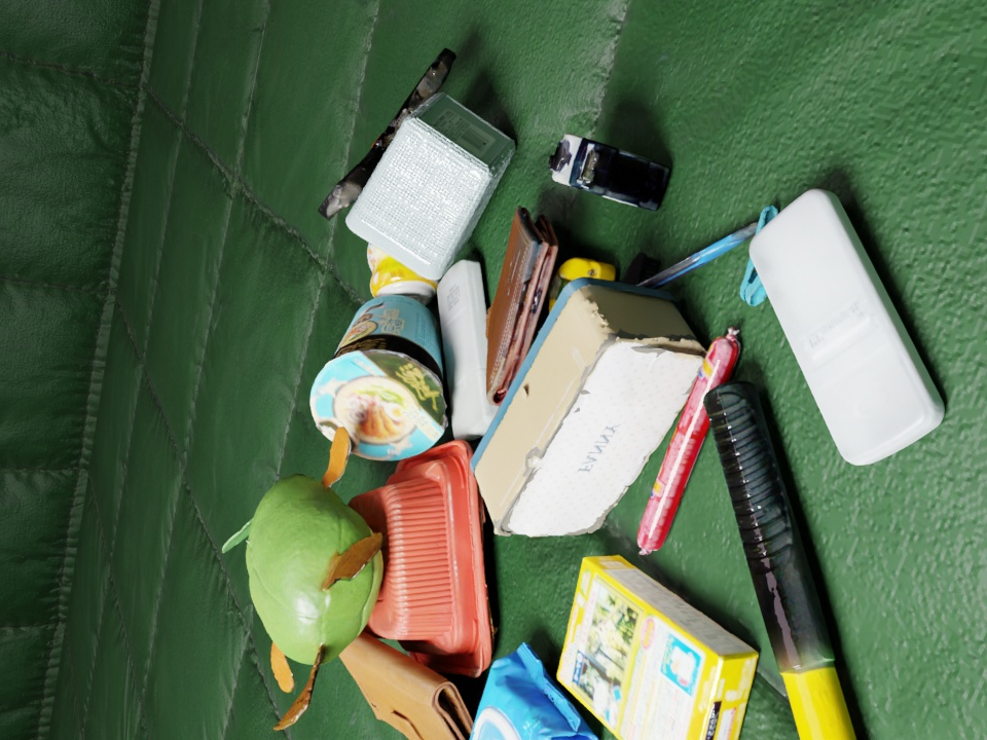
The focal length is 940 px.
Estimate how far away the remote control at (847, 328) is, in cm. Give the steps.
Edge pixels: (783, 210), (903, 450)
True size across the view ≈ 13.2 cm
Size in the image = √((903 − 783)² + (450 − 210)²) = 268 px
Distance from the camera = focal length × true size / size in the image = 940 × 13.2 / 268 = 46.3 cm
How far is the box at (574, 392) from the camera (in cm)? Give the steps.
Edge pixels: (652, 289), (518, 536)
True size across the view ≈ 17.4 cm
Size in the image = √((652 − 518)² + (536 − 289)²) = 281 px
Distance from the camera = focal length × true size / size in the image = 940 × 17.4 / 281 = 58.2 cm
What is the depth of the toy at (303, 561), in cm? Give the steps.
Edge pixels: (343, 427), (276, 730)
True size across the view ≈ 24.0 cm
Size in the image = √((343 − 276)² + (730 − 427)²) = 310 px
Distance from the camera = focal length × true size / size in the image = 940 × 24.0 / 310 = 72.8 cm
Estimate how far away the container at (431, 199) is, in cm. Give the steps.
Edge pixels: (474, 113), (388, 255)
True size across the view ≈ 13.5 cm
Size in the image = √((474 − 388)² + (255 − 113)²) = 166 px
Distance from the camera = focal length × true size / size in the image = 940 × 13.5 / 166 = 76.4 cm
